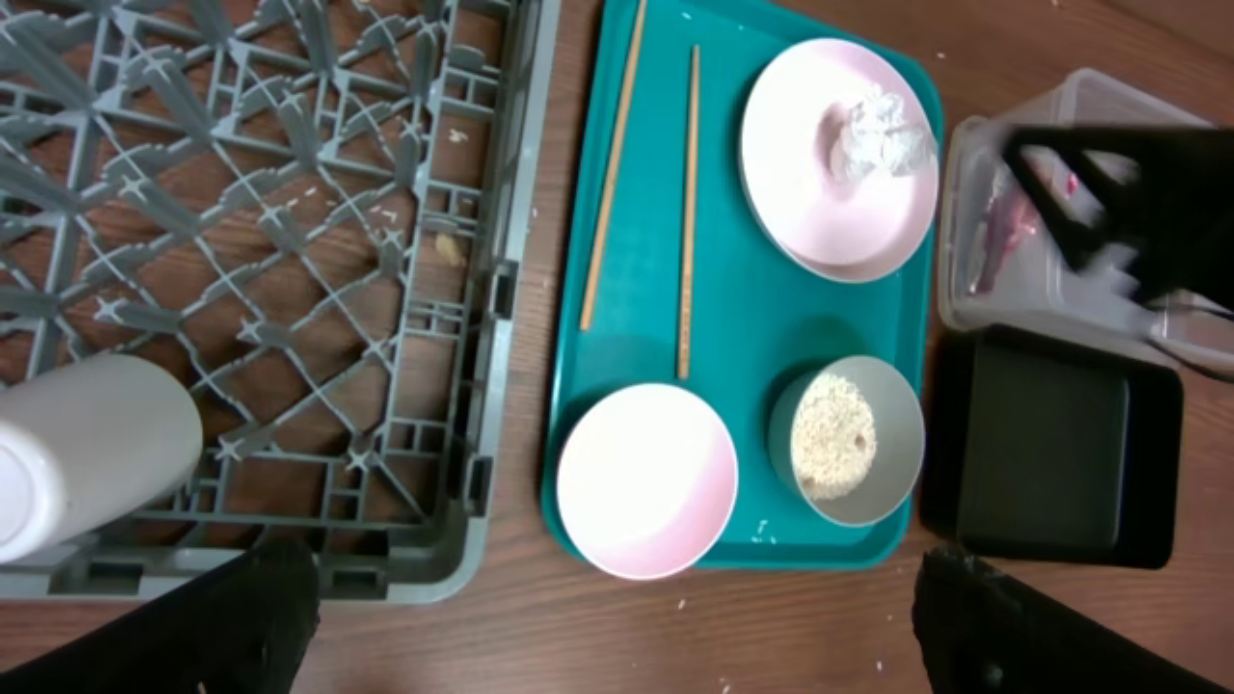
Looking at the picture, what's the actual width of the pink bowl at 648,453, in centimeters? 12 cm
What's the camera depth reading for the pale pink plate at 851,228, in centimeters? 49 cm
Estimate the distance that separates the pink bowl at 648,453 and the pale pink plate at 851,228. Use centimeters. 25 cm
Along the viewing direction, how far away is the pink bowl at 648,453, in centimeters? 41 cm
